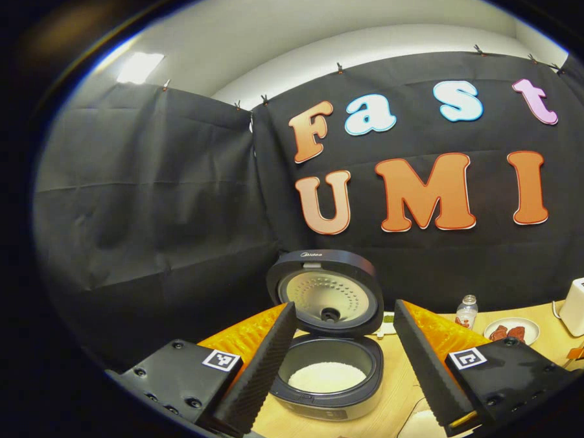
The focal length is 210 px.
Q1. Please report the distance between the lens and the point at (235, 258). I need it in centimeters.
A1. 104.4 cm

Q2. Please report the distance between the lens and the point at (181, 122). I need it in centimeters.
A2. 89.6 cm

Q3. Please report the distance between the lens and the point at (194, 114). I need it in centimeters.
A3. 97.0 cm

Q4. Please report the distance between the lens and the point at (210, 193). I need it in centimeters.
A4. 101.2 cm

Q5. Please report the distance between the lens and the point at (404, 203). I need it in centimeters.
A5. 70.7 cm

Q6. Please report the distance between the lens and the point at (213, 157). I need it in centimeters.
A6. 107.5 cm

